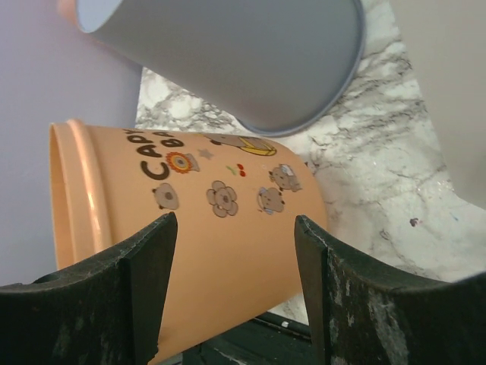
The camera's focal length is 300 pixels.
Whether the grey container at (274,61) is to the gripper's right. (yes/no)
yes

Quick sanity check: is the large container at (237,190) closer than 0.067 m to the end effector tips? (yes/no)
no

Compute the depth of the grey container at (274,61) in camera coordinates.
0.319 m

